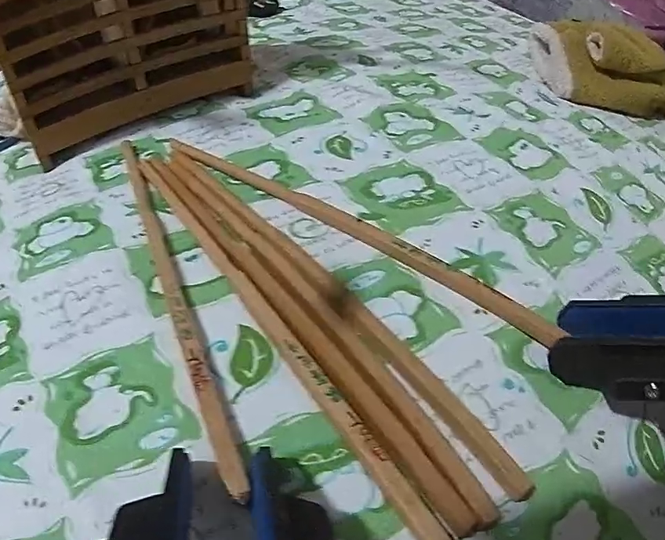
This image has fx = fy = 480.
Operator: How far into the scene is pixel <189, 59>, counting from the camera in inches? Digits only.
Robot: 10.3
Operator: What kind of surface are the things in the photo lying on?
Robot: They are lying on a white and green cloth printed with leaves and cartoon animals.
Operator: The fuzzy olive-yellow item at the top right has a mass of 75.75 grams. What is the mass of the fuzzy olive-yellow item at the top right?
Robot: Its mass is 75.75 grams.
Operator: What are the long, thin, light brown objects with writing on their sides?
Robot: They are wooden sticks that look like chopsticks.
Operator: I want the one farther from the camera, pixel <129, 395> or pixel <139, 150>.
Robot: pixel <139, 150>
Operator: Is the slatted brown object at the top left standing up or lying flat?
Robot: The slatted brown object is standing up.
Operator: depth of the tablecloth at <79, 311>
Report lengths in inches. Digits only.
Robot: 6.1
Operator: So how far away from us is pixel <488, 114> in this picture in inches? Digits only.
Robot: 11.0
